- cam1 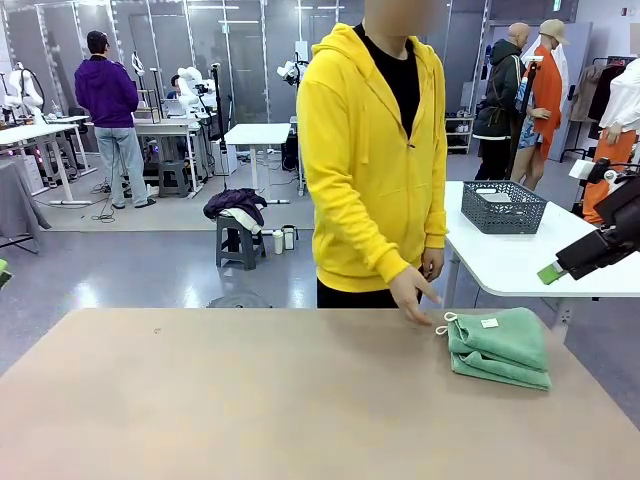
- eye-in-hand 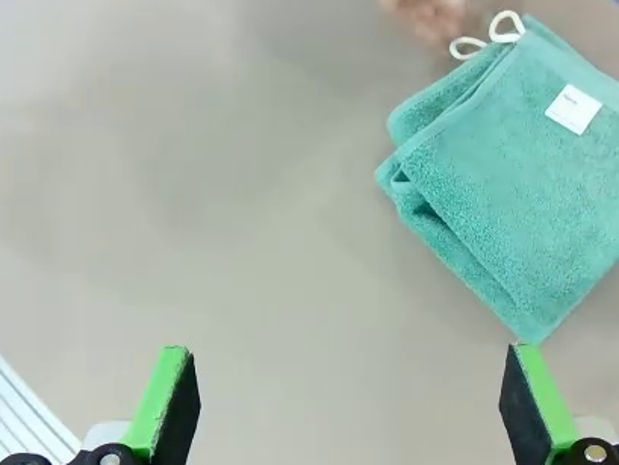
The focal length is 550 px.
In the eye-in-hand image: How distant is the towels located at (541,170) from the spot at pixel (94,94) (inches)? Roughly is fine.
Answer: 17
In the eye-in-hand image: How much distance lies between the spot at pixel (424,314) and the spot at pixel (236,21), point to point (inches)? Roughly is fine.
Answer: 13
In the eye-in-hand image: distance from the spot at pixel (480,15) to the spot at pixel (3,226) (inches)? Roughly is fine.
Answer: 21
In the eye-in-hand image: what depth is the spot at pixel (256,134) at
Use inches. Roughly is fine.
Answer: 19
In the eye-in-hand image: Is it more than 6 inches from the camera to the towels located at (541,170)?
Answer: Yes
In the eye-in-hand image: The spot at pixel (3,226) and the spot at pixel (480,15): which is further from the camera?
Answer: spot at pixel (3,226)
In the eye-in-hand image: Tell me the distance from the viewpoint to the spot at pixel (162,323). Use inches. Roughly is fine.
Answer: 18
